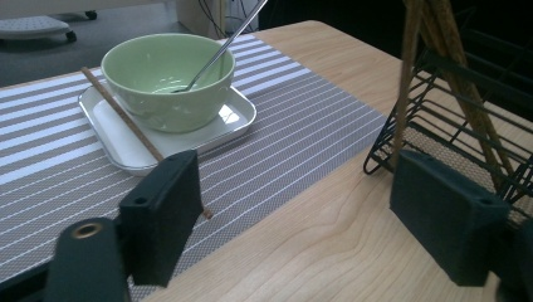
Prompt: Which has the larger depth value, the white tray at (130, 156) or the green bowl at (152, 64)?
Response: The green bowl is deeper.

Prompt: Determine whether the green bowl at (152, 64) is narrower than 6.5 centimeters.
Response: no

